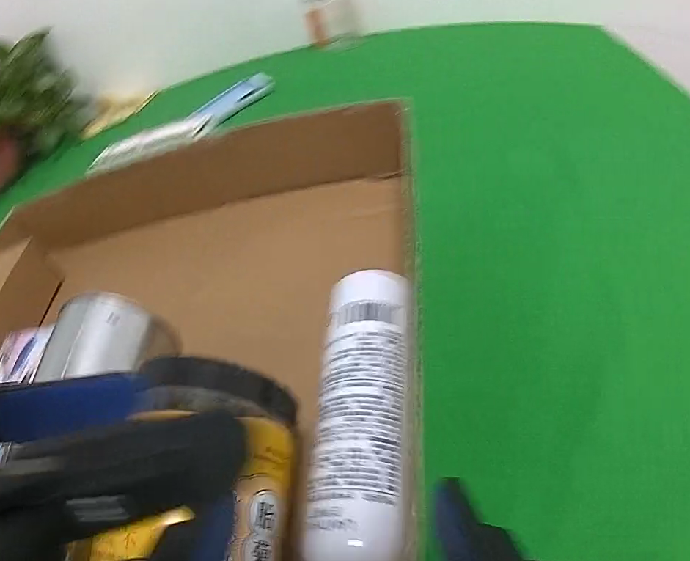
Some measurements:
| nearer item, pixel column 614, row 350 vs pixel column 274, row 510 | Pixel column 274, row 510 |
| camera-to-pixel column 248, row 53 distance | 80.2cm |
| farther item, pixel column 258, row 304 vs pixel column 575, row 344 | Pixel column 258, row 304 |
| pixel column 263, row 228 depth | 37.0cm |
| measured depth of pixel column 371, row 27 | 75.0cm |
